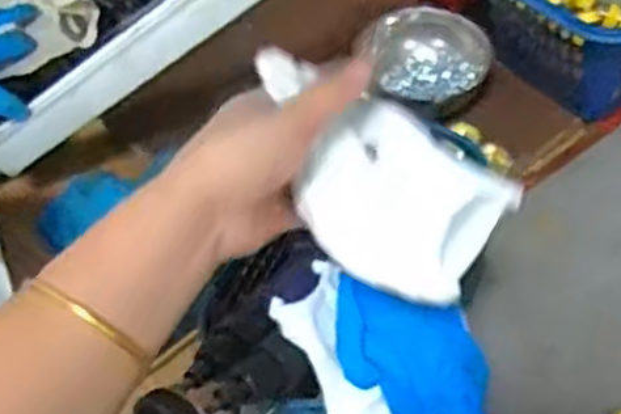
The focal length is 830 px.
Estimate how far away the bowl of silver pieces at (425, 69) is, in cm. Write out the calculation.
Edge pixels: (356, 53), (494, 53)
Real size ≈ 11.6 cm
Apparent size = 494 - 356 = 138 px
Depth = focal length × real size / apparent size = 830 × 11.6 / 138 = 69.8 cm
